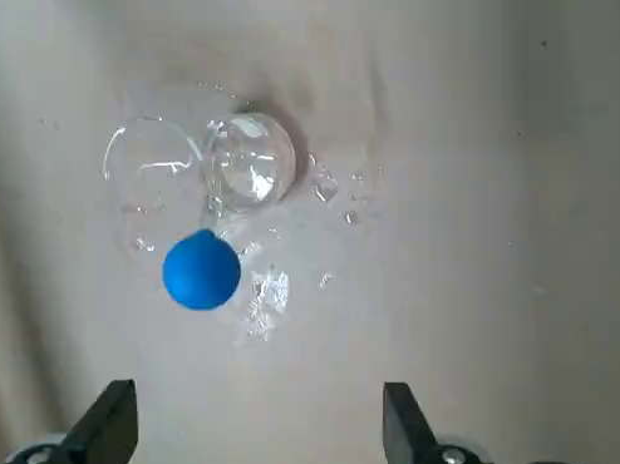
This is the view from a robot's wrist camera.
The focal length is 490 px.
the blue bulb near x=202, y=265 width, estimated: 34 mm.
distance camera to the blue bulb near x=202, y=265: 207 mm.
